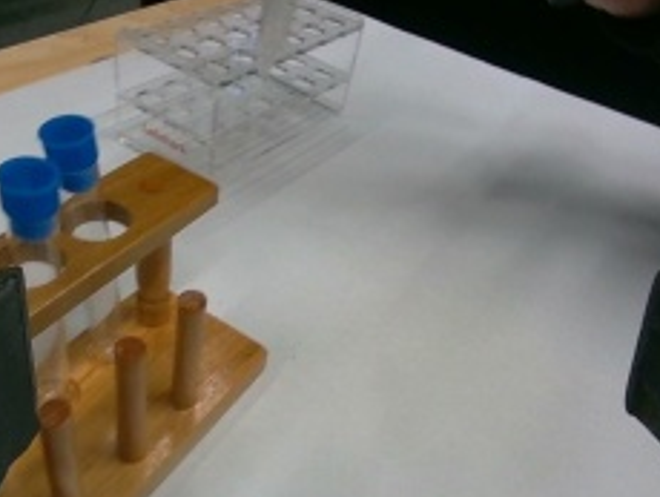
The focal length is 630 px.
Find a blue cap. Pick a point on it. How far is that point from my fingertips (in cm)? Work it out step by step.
Where the fingertips would meet: pixel (325, 312), depth ~ 11.4 cm
Blue cap: pixel (24, 176), depth ~ 16.5 cm
Forward = object depth - fingertip depth = 16.5 - 11.4 = 5.1 cm
Right of the fingertips ~ -7.5 cm
Down from the fingertips ~ -3.2 cm
Straight-line distance = sqrt(forward**2 + right**2 + down**2) = sqrt(5.1**2 + (-7.5)**2 + (-3.2)**2) = 9.6 cm
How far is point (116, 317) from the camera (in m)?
0.25
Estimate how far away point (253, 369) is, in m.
0.27
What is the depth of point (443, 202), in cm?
40.4
